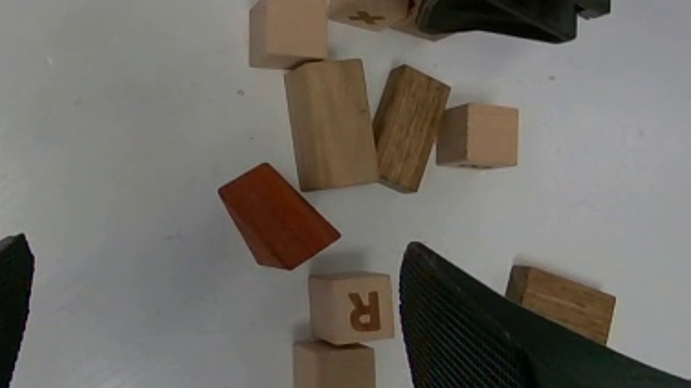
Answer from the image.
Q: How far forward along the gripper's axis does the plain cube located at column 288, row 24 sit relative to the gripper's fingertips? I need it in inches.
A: Still 7.1 inches.
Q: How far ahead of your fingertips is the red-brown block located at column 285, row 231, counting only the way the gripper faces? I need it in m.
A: That'd be 0.102 meters.
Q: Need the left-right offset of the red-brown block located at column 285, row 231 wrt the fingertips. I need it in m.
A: Close to 0.025 meters right.
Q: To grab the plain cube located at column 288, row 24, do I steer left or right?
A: Right, I think.
